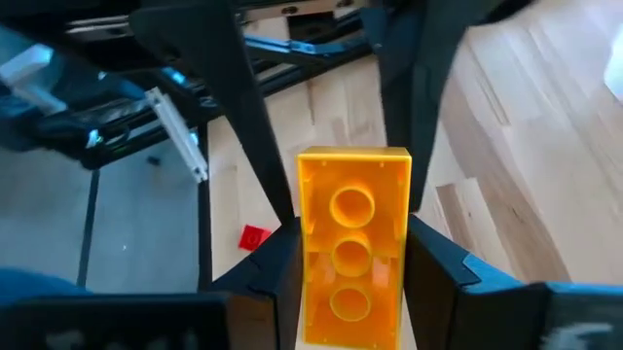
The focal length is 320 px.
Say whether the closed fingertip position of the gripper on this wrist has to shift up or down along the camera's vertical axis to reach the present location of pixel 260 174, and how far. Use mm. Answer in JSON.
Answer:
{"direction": "up", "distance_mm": 19}

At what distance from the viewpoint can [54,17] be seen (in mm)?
96

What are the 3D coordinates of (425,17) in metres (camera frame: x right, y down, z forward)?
(0.032, -0.047, 0.094)

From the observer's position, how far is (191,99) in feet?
1.605

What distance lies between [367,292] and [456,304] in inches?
1.62

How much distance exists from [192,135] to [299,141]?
0.206 meters

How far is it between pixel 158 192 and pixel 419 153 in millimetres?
1846

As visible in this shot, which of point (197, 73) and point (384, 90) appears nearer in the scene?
point (197, 73)

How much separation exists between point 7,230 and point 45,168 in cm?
47.2

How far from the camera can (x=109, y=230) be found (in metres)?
1.764

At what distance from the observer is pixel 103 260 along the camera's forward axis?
170.8 centimetres

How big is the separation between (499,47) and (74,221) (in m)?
2.334

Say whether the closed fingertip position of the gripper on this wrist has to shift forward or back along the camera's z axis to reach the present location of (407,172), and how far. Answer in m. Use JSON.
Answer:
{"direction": "back", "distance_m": 0.020}

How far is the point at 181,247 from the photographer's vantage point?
1532mm

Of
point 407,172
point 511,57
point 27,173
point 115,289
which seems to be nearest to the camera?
point 407,172

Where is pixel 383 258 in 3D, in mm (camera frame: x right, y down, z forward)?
(20, 25, 97)

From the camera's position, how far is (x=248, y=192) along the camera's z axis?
1.513ft

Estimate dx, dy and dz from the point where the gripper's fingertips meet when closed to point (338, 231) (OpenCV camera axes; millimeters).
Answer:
(-4, -1, -12)

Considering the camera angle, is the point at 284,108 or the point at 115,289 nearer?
the point at 284,108

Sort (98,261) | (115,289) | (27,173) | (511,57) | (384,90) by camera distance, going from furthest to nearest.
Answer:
(27,173)
(98,261)
(115,289)
(511,57)
(384,90)

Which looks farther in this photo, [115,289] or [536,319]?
[115,289]

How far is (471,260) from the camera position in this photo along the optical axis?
7.4cm

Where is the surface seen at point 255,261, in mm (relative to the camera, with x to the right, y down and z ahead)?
(-14, 19, 72)

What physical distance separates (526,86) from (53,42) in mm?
424

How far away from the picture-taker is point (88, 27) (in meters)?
0.102

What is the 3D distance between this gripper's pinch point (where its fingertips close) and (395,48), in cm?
6.9

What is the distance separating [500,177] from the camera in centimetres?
34.2
